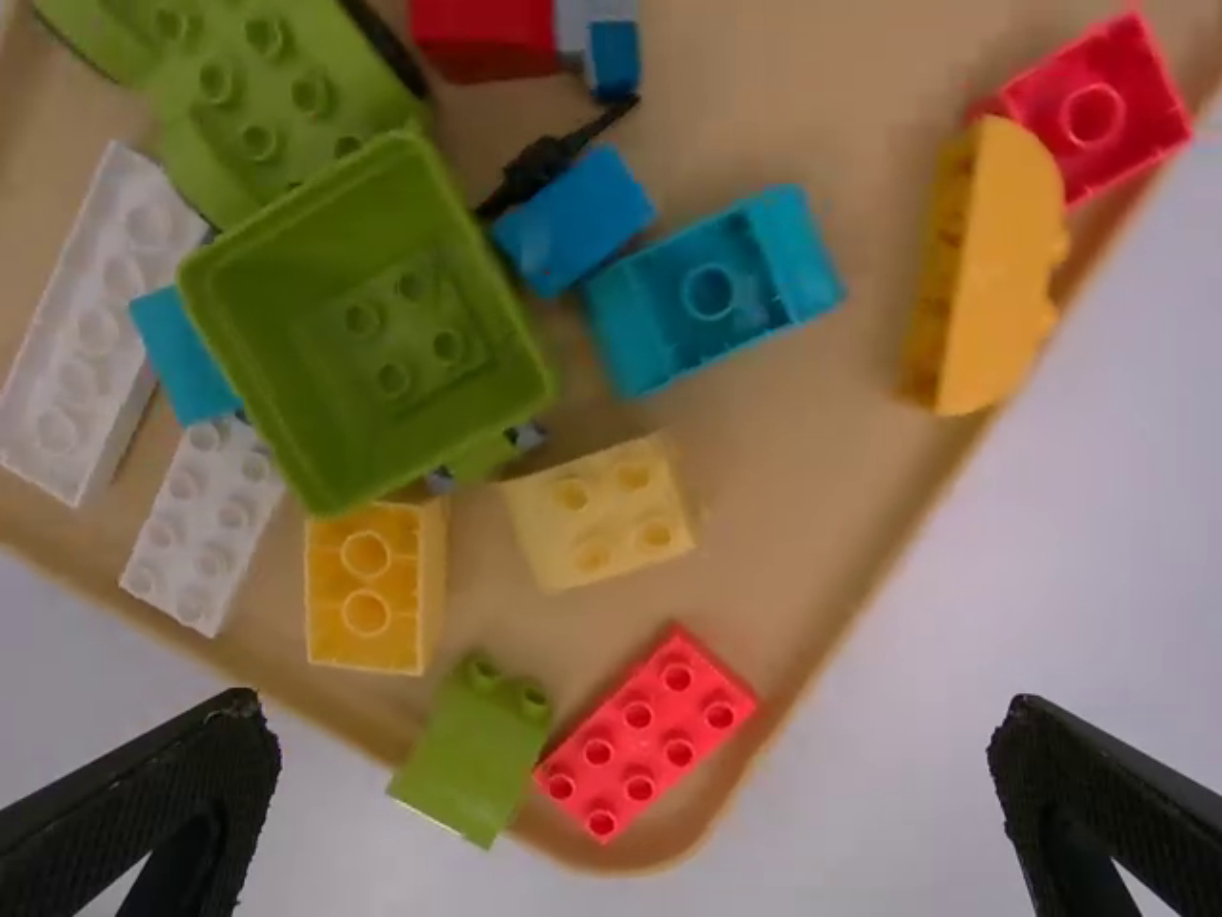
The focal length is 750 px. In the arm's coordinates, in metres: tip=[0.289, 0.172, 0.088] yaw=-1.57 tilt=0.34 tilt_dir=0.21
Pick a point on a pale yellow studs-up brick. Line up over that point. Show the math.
Pale yellow studs-up brick: at (598, 514)
Going straight down, the gripper lands at: (658, 552)
Offset right in the image ~ -0.015 m
Offset up in the image ~ 0.010 m
Image right, in the arm's axes = (cos(yaw), sin(yaw)) = (cos(-1.57), sin(-1.57)) = (0.001, -1.000)
Image up, in the arm's axes = (-sin(yaw), cos(yaw)) = (1.000, 0.001)
Move = offset right * image right + offset up * image up = -0.015 * (0.001, -1.000) + 0.010 * (1.000, 0.001) = (0.010, 0.015) m
Goal = tip + move = (0.289, 0.172) + (0.010, 0.015) = (0.299, 0.187) m
Length of the move = sqrt(0.010**2 + 0.015**2) = 0.018 m
Lined up before the move (within 0.02 m)? 0.018 < 0.02, so yes
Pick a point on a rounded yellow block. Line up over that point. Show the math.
Rounded yellow block: at (1001, 268)
Going straight down, the gripper lands at: (658, 552)
Offset right in the image ~ 0.076 m
Offset up in the image ~ 0.068 m
Image right, in the arm's axes = (cos(yaw), sin(yaw)) = (cos(-1.57), sin(-1.57)) = (0.001, -1.000)
Image up, in the arm's axes = (-sin(yaw), cos(yaw)) = (1.000, 0.001)
Move = offset right * image right + offset up * image up = 0.076 * (0.001, -1.000) + 0.068 * (1.000, 0.001) = (0.068, -0.076) m
Goal = tip + move = (0.289, 0.172) + (0.068, -0.076) = (0.357, 0.096) m
Length of the move = sqrt(0.068**2 + (-0.076)**2) = 0.102 m
Lined up before the move (within 0.02 m)? 0.102 >= 0.02, so no
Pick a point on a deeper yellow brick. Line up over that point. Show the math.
Deeper yellow brick: at (377, 583)
Going straight down, the gripper lands at: (658, 552)
Offset right in the image ~ -0.075 m
Offset up in the image ~ -0.009 m
Image right, in the arm's axes = (cos(yaw), sin(yaw)) = (cos(-1.57), sin(-1.57)) = (0.001, -1.000)
Image up, in the arm's axes = (-sin(yaw), cos(yaw)) = (1.000, 0.001)
Move = offset right * image right + offset up * image up = -0.075 * (0.001, -1.000) + (-0.009) * (1.000, 0.001) = (-0.009, 0.075) m
Goal = tip + move = (0.289, 0.172) + (-0.009, 0.075) = (0.280, 0.247) m
Length of the move = sqrt((-0.009)**2 + 0.075**2) = 0.076 m
Lined up before the move (within 0.02 m)? 0.076 >= 0.02, so no
